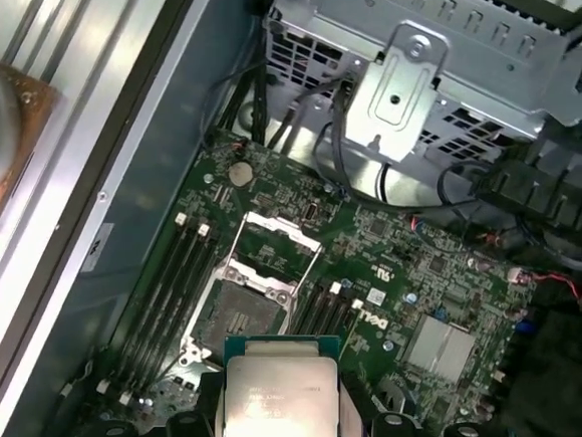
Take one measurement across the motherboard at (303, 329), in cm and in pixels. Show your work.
Physical size ≈ 30.7 cm
Opposite edges: (147, 260), (490, 412)
Apparent size = √((490 - 147)² + (412 - 260)²) = 375 px
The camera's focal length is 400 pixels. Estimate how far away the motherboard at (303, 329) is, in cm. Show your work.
Depth = focal length × physical size / apparent size = 400 × 30.7 / 375 = 32.7 cm
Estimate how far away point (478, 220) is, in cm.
32.9
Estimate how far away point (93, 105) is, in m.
0.359
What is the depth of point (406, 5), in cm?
25.5
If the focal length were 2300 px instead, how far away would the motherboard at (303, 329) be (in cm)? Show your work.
Depth = focal length × physical size / apparent size = 2300 × 30.7 / 375 = 188.3 cm
